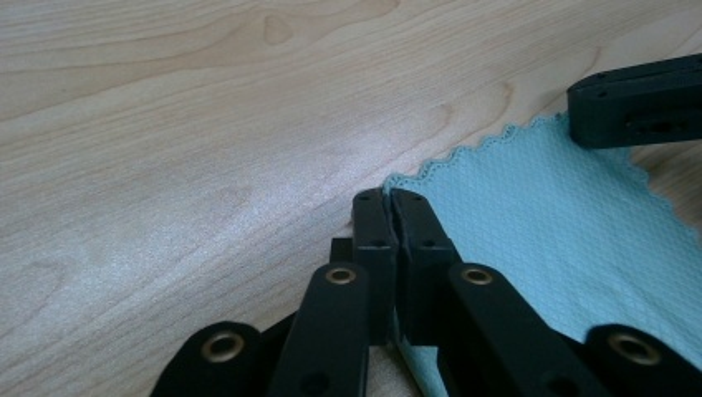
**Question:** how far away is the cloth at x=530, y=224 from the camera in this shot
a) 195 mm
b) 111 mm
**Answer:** b) 111 mm

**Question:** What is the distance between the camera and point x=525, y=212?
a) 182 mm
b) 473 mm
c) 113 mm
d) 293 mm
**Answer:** c) 113 mm

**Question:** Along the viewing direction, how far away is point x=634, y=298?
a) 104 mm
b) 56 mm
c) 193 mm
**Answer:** a) 104 mm

